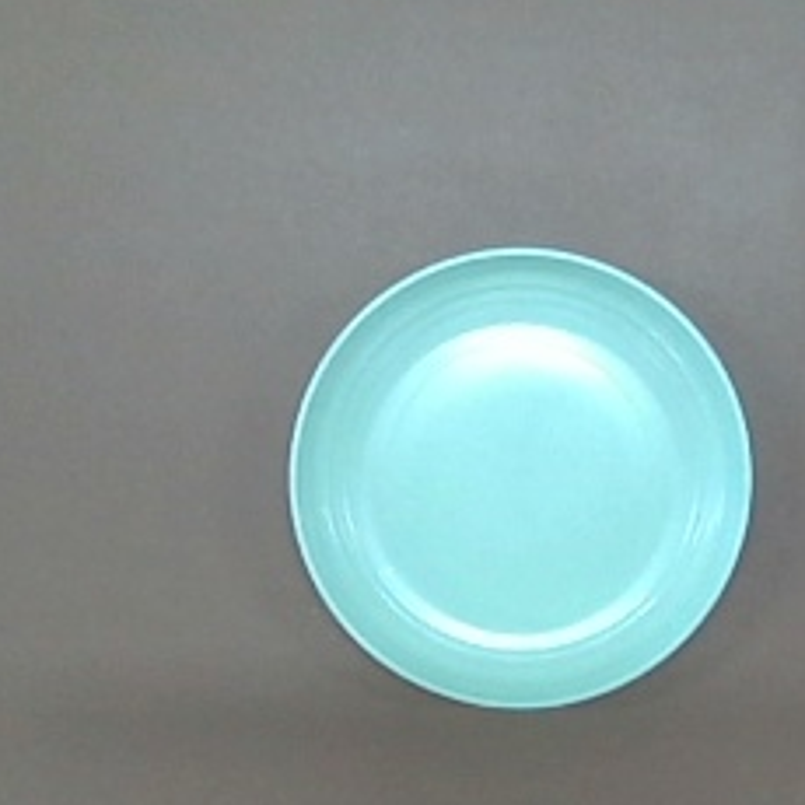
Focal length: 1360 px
the green plate near (519, 460) depth: 0.60 metres
true width of the green plate near (519, 460): 0.20 metres
